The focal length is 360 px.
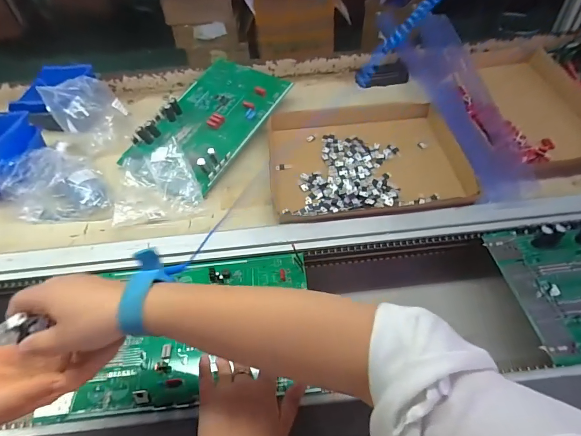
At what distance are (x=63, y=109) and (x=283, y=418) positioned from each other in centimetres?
62.4

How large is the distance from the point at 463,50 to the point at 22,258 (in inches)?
35.75

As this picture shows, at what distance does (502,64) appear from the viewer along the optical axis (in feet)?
2.602

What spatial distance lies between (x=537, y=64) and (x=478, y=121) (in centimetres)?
24.2

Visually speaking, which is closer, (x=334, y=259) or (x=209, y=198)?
(x=334, y=259)

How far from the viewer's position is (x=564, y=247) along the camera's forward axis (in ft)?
1.621

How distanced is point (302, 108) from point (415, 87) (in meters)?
0.245

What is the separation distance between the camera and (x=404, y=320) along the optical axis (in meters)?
0.258

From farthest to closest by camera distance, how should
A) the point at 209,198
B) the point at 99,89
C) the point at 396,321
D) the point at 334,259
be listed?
1. the point at 99,89
2. the point at 209,198
3. the point at 334,259
4. the point at 396,321

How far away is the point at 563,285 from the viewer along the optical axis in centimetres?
45.2

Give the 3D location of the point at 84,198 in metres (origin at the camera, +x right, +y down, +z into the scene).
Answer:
(-0.328, -0.031, 0.566)

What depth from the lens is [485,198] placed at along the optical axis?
0.545m

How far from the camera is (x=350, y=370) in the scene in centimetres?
27.0

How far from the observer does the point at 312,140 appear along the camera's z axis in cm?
65.7

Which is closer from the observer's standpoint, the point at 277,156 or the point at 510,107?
the point at 277,156

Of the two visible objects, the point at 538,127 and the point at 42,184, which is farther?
the point at 538,127

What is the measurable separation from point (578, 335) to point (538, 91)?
1.772ft

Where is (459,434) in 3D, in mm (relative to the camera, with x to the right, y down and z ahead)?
(102, 131, 215)

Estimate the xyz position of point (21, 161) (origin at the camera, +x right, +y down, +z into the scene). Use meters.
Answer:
(-0.418, -0.087, 0.554)

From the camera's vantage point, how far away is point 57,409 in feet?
1.274

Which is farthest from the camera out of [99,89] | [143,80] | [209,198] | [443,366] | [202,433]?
[143,80]

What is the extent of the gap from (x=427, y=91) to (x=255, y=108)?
365mm

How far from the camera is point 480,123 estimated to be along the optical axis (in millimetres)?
637
